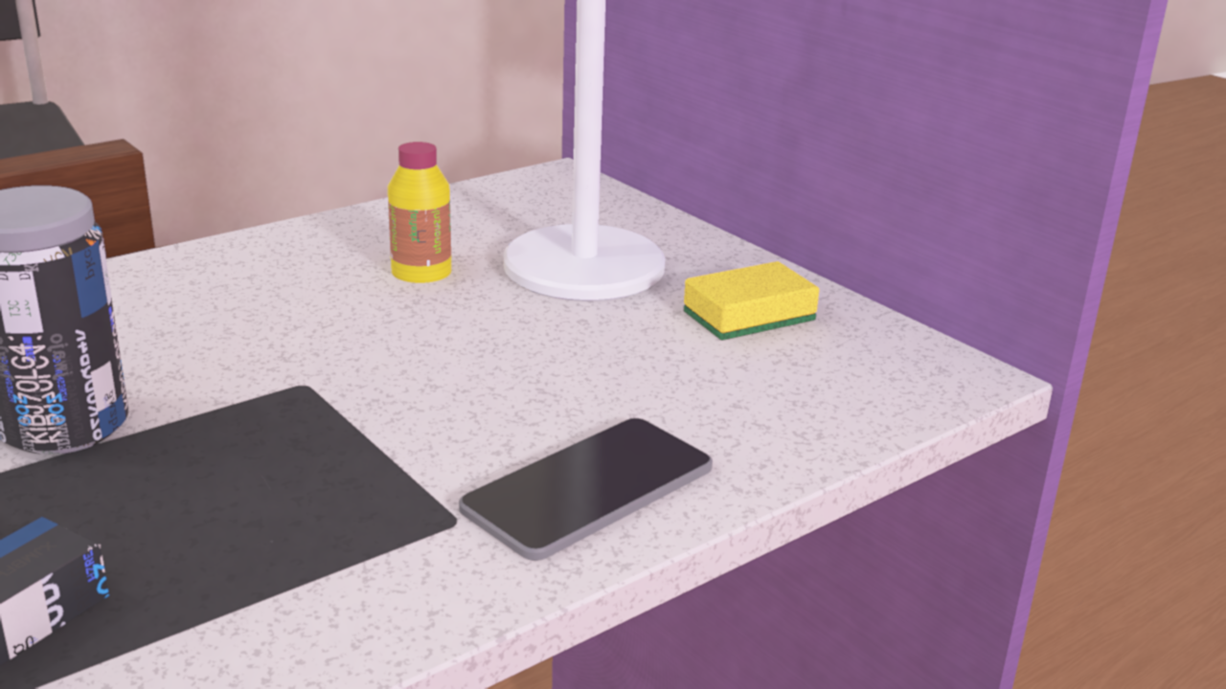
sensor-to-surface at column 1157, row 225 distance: 344.5cm
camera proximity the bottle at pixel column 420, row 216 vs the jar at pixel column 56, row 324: the jar
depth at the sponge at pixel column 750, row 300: 98.8cm
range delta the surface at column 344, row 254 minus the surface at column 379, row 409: 22.8cm
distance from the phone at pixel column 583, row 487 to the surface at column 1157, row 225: 305.0cm
